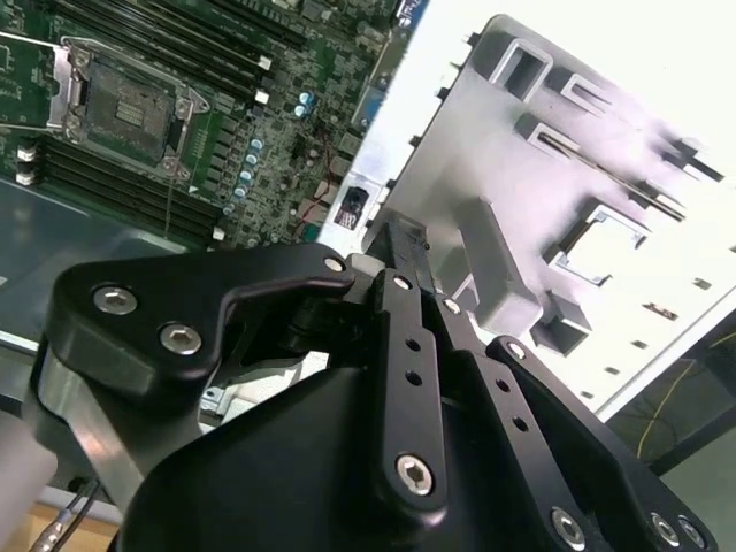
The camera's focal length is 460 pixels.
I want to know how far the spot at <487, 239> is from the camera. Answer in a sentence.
The distance from the camera to the spot at <487, 239> is 0.321m.
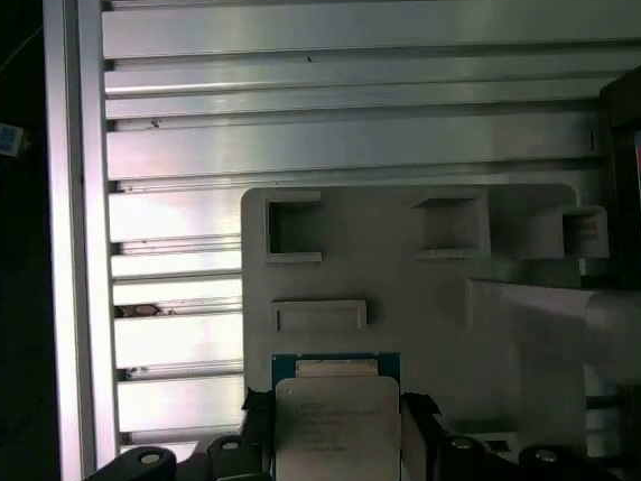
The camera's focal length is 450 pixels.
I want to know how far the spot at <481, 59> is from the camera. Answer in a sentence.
The distance from the camera to the spot at <481, 59> is 0.297m.
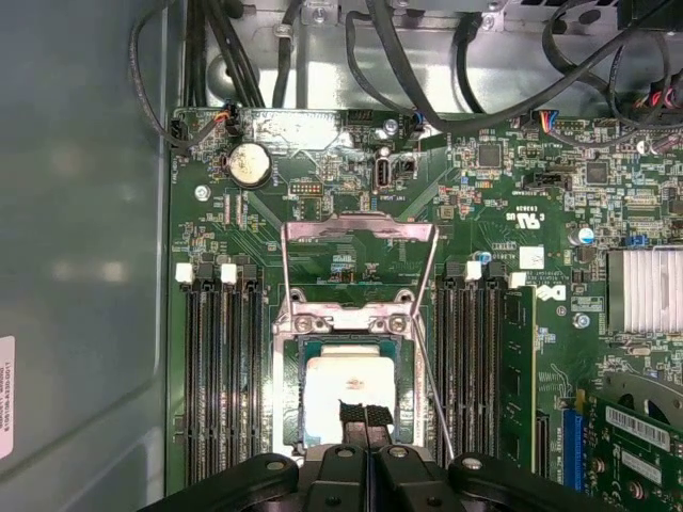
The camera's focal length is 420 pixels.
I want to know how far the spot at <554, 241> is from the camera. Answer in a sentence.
The distance from the camera to the spot at <554, 241> is 0.220m.
